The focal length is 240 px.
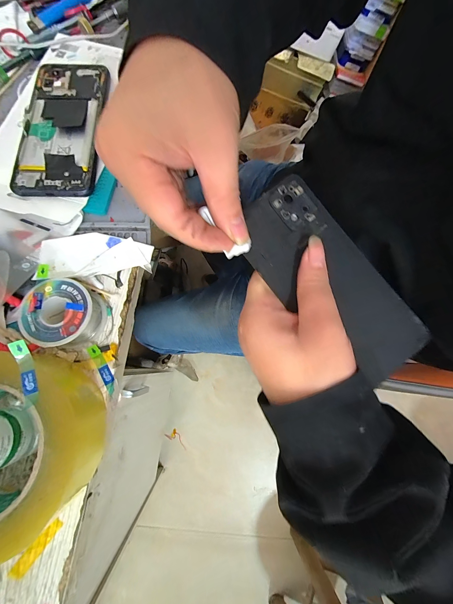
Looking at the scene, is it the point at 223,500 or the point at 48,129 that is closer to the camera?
the point at 48,129

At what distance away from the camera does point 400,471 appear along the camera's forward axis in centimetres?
12.6

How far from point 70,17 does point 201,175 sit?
1.127ft

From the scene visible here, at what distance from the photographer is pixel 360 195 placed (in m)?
0.253

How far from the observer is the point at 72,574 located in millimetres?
176

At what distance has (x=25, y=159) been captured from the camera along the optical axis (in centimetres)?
22.8

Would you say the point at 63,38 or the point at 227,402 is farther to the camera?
the point at 227,402

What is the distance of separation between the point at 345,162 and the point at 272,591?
119.7 cm

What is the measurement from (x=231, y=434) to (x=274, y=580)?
454 millimetres

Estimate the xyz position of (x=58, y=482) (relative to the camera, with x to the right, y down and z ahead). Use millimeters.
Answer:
(-102, 109, 146)

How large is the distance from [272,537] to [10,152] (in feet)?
3.814

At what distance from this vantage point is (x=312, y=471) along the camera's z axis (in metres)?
0.130

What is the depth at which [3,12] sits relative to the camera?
267 millimetres

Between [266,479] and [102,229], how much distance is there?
93.6cm

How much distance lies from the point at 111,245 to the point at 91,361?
0.106 m

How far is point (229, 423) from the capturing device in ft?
2.900

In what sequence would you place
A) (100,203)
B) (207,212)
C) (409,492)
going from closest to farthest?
(409,492) < (207,212) < (100,203)

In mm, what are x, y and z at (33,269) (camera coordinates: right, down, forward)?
(-155, -26, 193)

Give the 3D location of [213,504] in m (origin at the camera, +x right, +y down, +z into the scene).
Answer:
(-0.047, 0.707, 0.839)

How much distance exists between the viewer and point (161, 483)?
0.842 m

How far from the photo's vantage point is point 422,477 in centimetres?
12.0

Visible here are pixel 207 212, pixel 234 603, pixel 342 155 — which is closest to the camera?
pixel 207 212

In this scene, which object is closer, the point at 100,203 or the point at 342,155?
the point at 100,203
